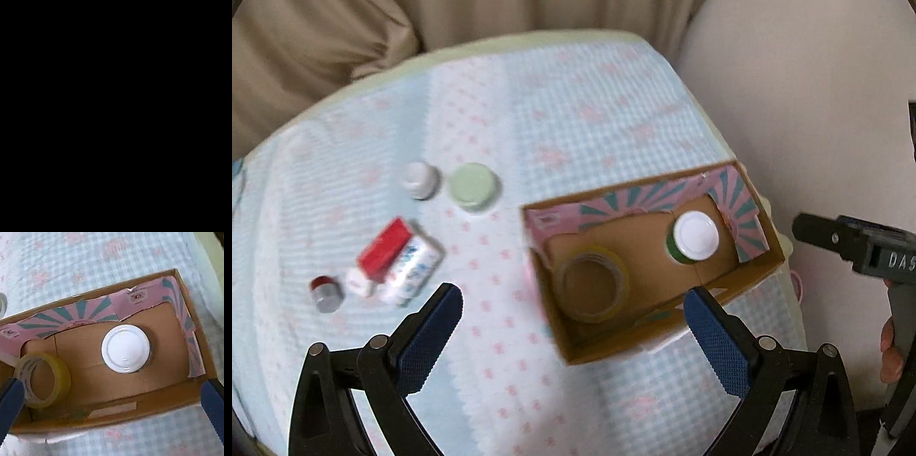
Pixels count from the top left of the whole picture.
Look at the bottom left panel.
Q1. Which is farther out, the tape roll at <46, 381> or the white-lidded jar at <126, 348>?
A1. It's the tape roll.

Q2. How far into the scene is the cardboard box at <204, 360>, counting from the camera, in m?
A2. 0.226 m or so.

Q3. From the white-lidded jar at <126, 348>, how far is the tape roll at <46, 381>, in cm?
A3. Roughly 16.8 cm in a straight line.

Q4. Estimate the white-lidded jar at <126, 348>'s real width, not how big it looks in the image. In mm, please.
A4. I'd say 70 mm.

